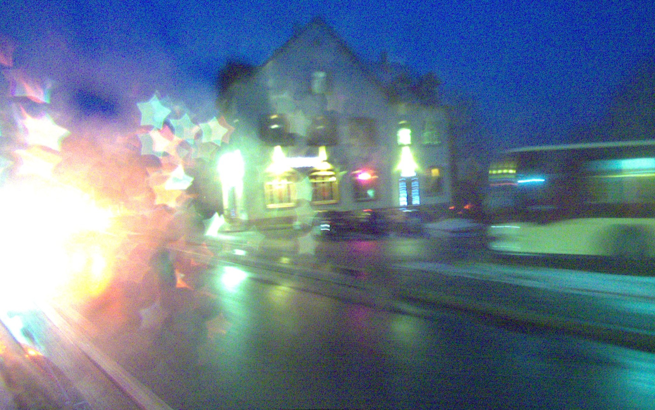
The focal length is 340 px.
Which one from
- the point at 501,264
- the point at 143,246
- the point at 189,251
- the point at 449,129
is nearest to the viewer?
the point at 501,264

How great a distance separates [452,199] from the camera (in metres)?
30.9

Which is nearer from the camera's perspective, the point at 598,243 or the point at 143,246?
the point at 598,243

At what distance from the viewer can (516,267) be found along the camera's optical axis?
7189 millimetres

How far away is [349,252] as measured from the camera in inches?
412

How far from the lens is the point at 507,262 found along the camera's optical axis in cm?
815

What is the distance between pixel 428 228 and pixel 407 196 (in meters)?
6.48

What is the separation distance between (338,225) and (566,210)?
11623 millimetres

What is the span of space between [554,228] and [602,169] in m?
1.70

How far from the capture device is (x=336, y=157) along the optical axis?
2596cm

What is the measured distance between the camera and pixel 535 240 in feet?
28.1

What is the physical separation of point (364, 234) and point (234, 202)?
11.9 metres

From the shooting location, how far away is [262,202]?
2372 centimetres

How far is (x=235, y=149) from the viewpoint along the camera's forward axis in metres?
25.6

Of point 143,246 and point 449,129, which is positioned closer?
point 143,246

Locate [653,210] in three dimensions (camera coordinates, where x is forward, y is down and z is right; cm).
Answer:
(773, 15, 753)

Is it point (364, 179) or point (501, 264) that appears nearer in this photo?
point (501, 264)

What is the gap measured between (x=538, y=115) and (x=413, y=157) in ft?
68.7

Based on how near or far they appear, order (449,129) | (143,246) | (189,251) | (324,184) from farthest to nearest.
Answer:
(449,129), (324,184), (143,246), (189,251)

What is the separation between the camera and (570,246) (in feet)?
26.7

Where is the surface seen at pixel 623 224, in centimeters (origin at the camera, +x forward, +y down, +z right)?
(793, 47, 700)

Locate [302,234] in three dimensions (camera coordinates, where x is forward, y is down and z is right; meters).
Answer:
(19.84, 1.74, -1.18)

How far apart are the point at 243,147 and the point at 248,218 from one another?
15.7 feet
